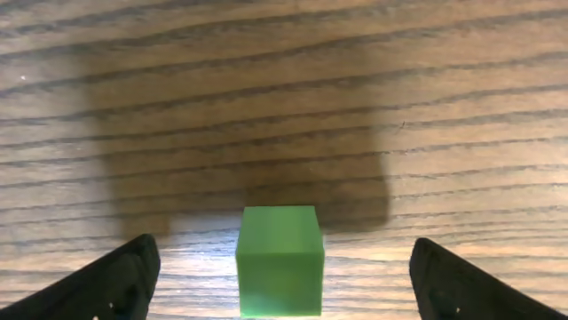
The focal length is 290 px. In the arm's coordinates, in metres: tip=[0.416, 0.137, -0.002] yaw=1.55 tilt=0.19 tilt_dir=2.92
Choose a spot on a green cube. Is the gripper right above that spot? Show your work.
Green cube: pixel (280, 258)
Where the gripper would land: (283, 252)
Error right in the picture ≈ -0.001 m
Error up in the picture ≈ 0.010 m (as if seen from straight overhead; perspective puts the point's pixel below the landing spot)
Picture right, in the arm's axes = (cos(yaw), sin(yaw)) = (cos(1.55), sin(1.55)) = (0.021, 1.000)
Picture up, in the arm's axes = (-sin(yaw), cos(yaw)) = (-1.000, 0.021)
Move = error right · picture right + error up · picture up = -0.001 · (0.021, 1.000) + 0.010 · (-1.000, 0.021) = (-0.010, -0.001) m
Goal = tip + move = (0.416, 0.137) + (-0.010, -0.001) = (0.406, 0.136) m
Length of the move = √((-0.010)² + (-0.001)²) = 0.010 m
Lined up (within 0.02 m)? 0.010 < 0.02, so yes
